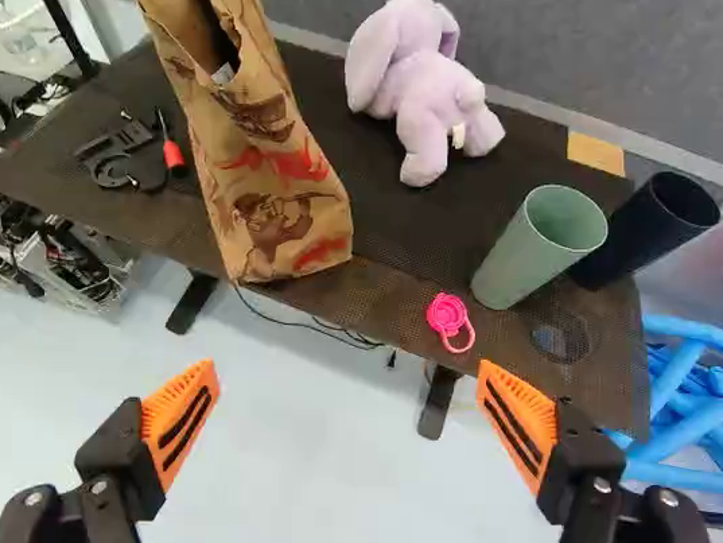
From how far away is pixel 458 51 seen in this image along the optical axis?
741mm

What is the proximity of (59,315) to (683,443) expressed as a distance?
6.584 feet

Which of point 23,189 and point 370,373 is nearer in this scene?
point 23,189

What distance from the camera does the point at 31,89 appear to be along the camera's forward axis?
2.676ft

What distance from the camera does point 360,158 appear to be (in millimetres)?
631

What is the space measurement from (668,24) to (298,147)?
2.463 ft

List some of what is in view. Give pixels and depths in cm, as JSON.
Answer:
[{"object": "pink lid", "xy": [447, 315], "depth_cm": 45.7}, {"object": "green cup", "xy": [540, 245], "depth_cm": 35.9}, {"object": "brown paper bag", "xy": [275, 166], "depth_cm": 28.1}, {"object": "lilac plush toy", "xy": [424, 78], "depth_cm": 55.6}, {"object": "dark cup", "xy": [645, 228], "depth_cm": 42.4}]

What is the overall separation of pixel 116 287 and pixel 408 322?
1.029 meters

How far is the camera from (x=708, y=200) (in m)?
0.411

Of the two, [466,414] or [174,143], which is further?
[466,414]

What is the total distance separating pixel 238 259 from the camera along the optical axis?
419 millimetres

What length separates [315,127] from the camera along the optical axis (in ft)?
2.173

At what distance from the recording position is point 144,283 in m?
1.128

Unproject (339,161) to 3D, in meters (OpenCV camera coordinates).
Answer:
(-0.041, -0.203, 0.620)

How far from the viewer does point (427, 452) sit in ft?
3.124

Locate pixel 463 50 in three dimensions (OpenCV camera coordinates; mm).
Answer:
(217, -467, 734)

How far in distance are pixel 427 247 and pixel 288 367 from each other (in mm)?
705
